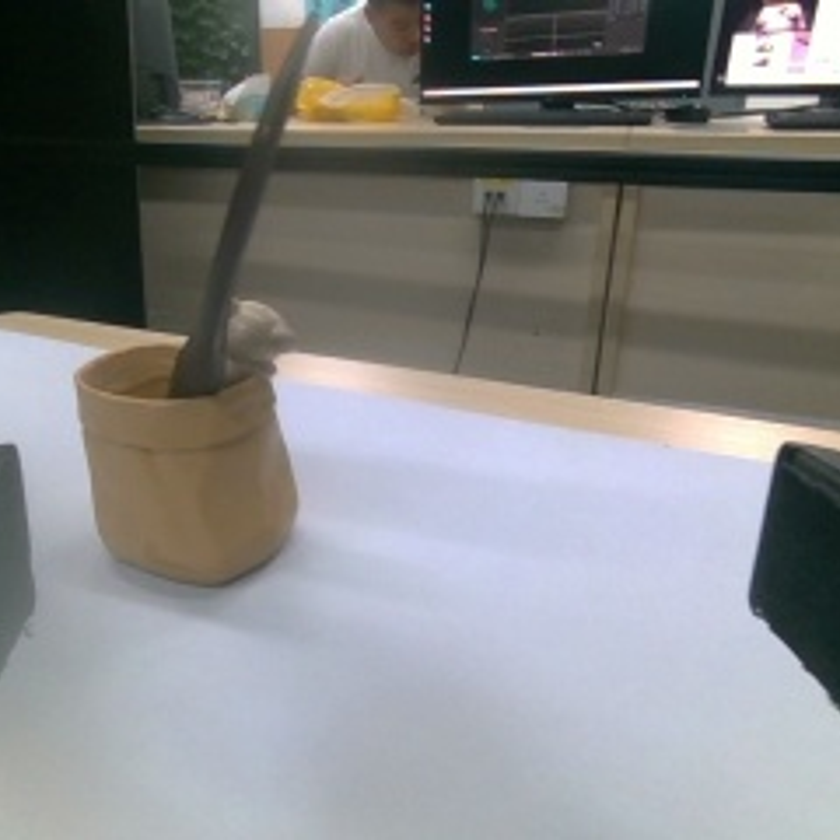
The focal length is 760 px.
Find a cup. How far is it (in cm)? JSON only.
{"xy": [190, 463], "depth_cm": 27.5}
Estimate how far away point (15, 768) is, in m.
0.22
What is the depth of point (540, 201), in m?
1.39
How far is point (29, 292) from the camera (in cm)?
153.6
